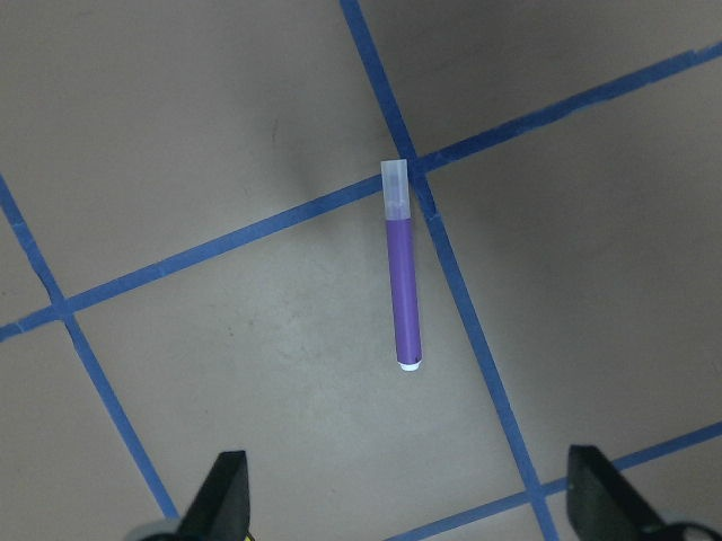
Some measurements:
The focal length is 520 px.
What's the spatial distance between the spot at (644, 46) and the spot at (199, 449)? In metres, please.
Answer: 0.378 m
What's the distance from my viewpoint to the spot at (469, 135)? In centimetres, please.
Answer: 31.4 cm
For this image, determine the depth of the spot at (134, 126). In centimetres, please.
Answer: 31.4 cm
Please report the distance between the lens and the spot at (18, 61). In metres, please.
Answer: 0.307 m
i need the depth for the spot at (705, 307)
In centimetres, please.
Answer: 33.5 cm
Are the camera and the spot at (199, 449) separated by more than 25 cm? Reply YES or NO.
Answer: YES
